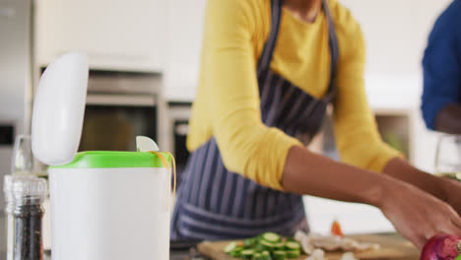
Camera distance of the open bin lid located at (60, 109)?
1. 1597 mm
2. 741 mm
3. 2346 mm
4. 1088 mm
4. 1088 mm
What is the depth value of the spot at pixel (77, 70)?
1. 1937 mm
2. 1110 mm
2. 1110 mm
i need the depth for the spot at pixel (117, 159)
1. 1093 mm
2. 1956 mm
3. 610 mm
1. 1093 mm
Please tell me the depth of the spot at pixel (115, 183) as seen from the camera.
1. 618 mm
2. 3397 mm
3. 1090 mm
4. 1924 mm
3. 1090 mm
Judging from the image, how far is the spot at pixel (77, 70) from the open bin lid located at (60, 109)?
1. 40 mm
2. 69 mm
2. 69 mm
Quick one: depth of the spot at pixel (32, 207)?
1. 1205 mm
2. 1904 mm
1. 1205 mm
